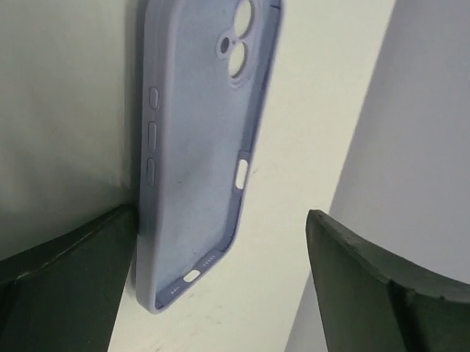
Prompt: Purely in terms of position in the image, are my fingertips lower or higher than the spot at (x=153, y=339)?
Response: higher

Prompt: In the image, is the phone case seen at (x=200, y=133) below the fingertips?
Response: no

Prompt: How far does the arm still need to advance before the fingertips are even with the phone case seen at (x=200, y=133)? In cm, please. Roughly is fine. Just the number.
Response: 3

